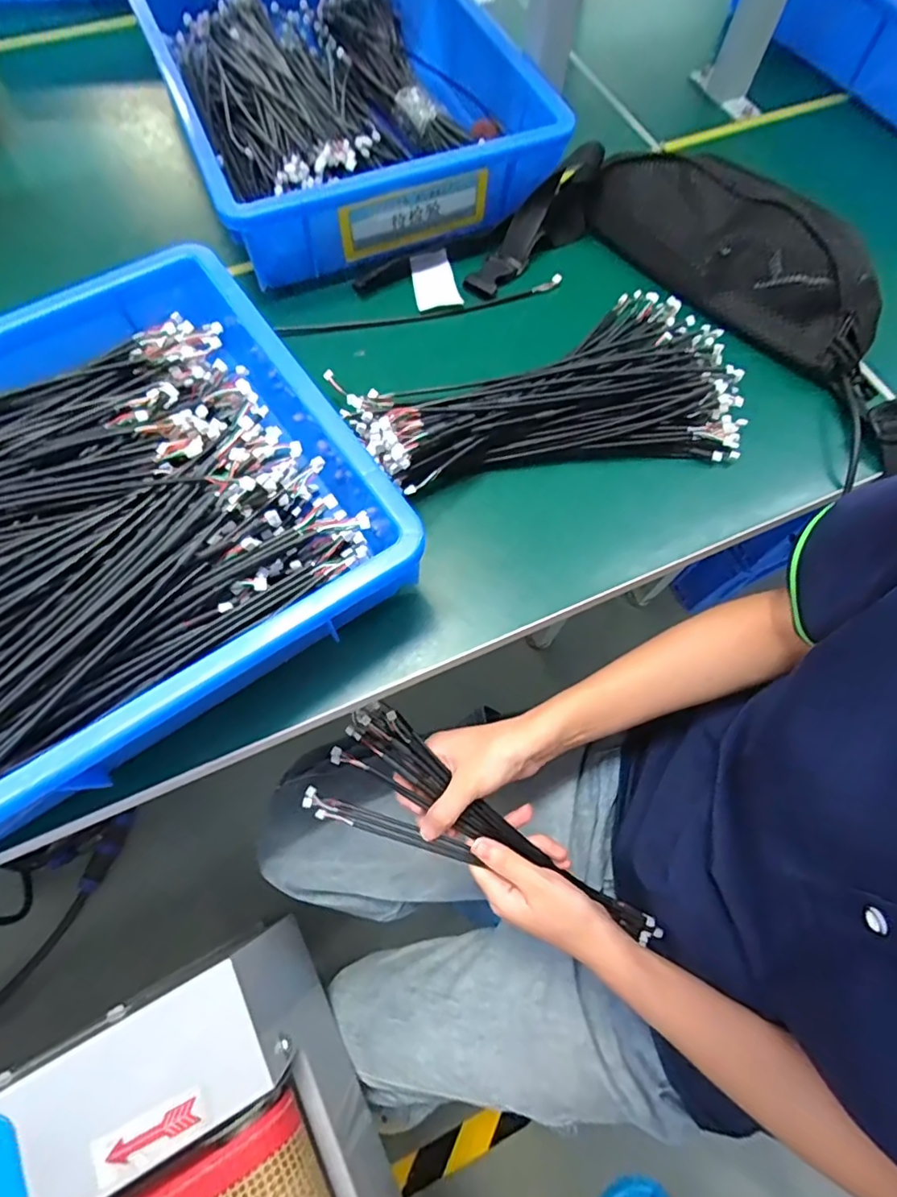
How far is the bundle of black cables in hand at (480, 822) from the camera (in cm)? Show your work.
Endpoints: (304, 795), (662, 934)
Physical span ≈ 28.5 cm
Span in the image = √((662 - 304)² + (934 - 795)²) = 384 px
Focal length ≈ 550 px
Depth = focal length × physical span / span in the image = 550 × 28.5 / 384 = 40.8 cm
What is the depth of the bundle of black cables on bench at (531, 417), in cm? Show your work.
Endpoints: (340, 412), (739, 369)
Physical span ≈ 29.3 cm
Span in the image = √((739 - 340)² + (412 - 369)²) = 401 px
Depth = focal length × physical span / span in the image = 550 × 29.3 / 401 = 40.2 cm
